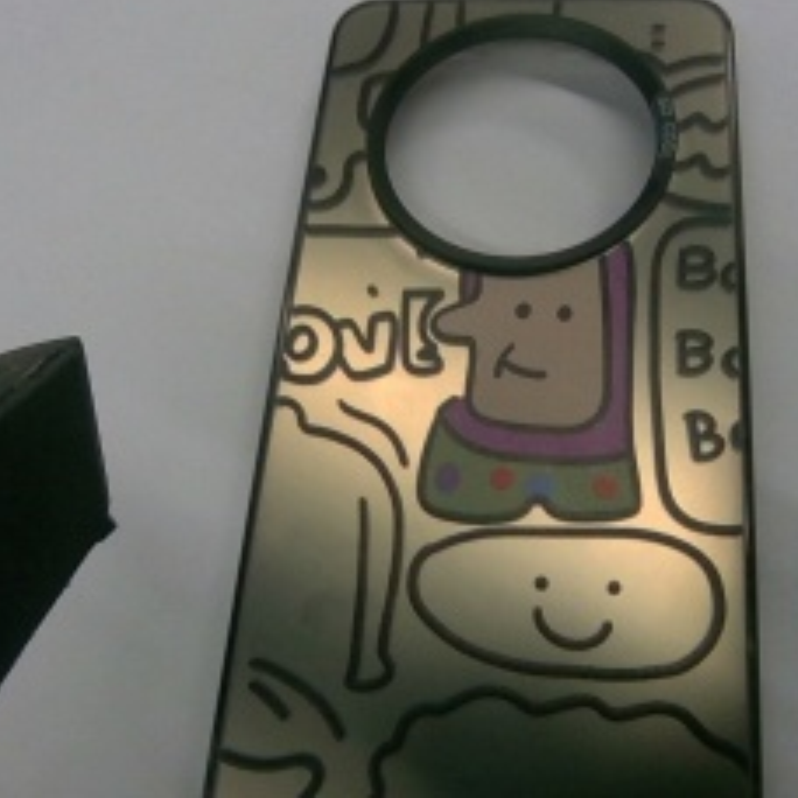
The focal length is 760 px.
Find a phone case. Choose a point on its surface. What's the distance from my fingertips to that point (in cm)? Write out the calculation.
Where the fingertips would meet: at (479, 421), depth ≈ 11.2 cm
Phone case: at (495, 624), depth ≈ 11.3 cm
Ahead = object depth − fingertip depth = 11.3 − 11.2 = 0.1 cm
Right of the fingertips ≈ 0.3 cm
Down from the fingertips ≈ 3.0 cm
Total distance = √(ahead² + right² + down²) = √(0.1² + 0.3² + 3.0²) = 3.0 cm
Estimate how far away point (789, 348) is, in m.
0.13
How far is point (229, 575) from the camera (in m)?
0.13
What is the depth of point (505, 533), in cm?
11.8
